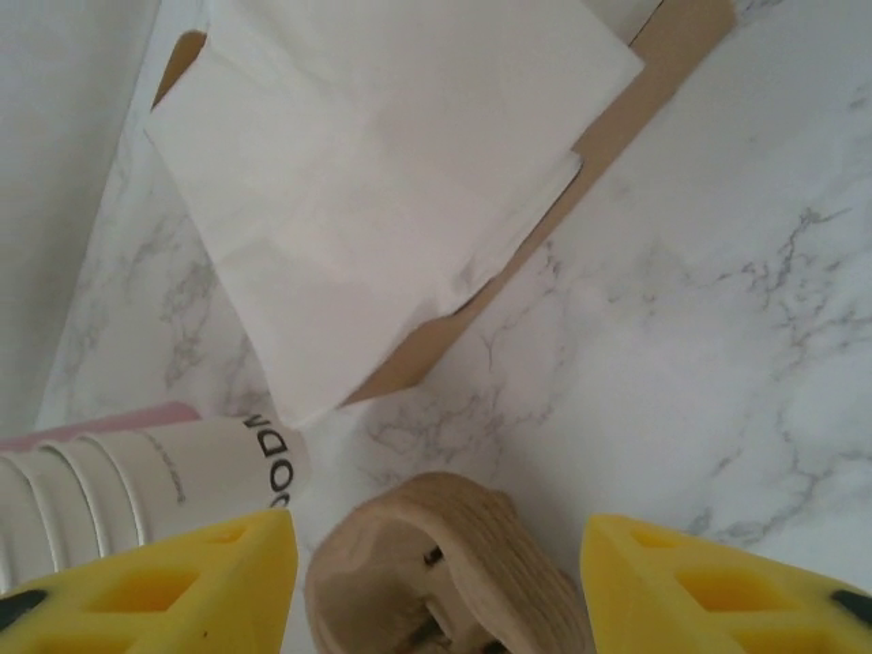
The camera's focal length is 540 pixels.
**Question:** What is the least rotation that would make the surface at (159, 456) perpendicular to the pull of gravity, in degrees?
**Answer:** 86

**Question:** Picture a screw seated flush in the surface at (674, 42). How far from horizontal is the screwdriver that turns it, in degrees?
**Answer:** 1

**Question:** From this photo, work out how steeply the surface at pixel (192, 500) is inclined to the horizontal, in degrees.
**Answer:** 84

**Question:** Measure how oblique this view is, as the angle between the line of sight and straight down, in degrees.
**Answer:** 35

